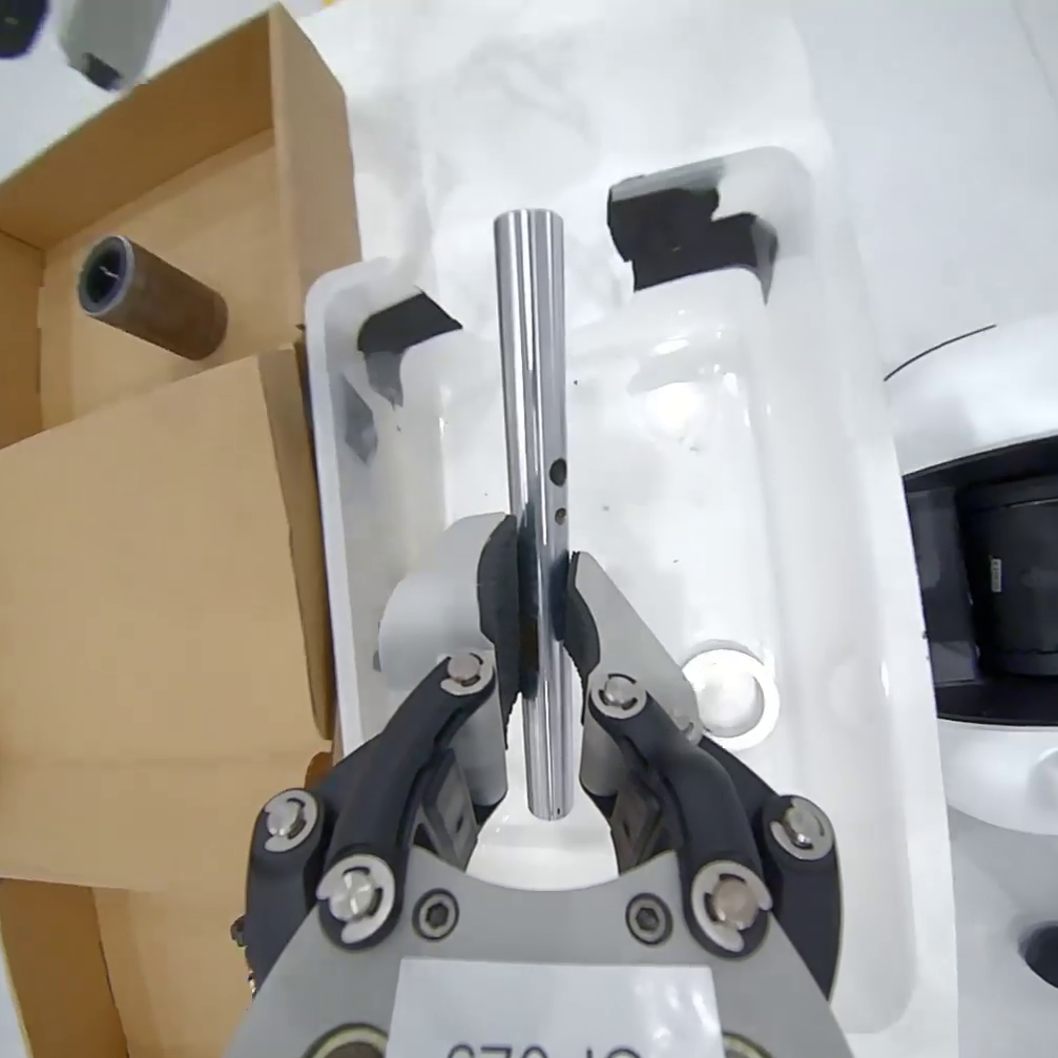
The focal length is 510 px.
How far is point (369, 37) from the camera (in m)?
0.32
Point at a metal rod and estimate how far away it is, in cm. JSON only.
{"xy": [529, 241], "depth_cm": 10.7}
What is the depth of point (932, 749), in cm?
22.9
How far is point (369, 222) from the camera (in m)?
0.31
